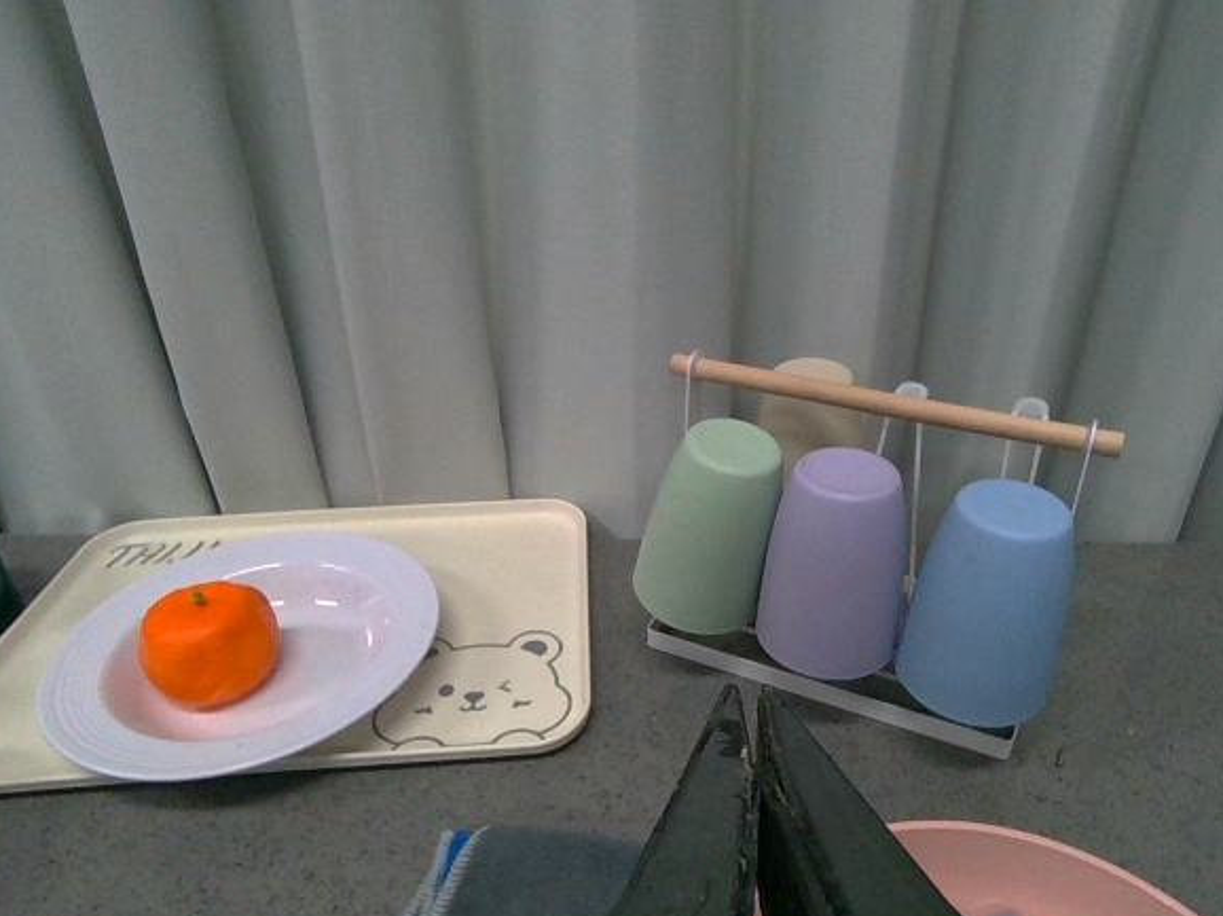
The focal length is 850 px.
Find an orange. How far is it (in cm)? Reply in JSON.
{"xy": [206, 635], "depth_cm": 47.2}
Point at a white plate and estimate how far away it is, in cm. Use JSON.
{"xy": [352, 597], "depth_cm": 58.0}
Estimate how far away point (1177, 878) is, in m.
0.41
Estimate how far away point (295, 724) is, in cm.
44.9
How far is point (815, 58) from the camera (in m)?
0.51
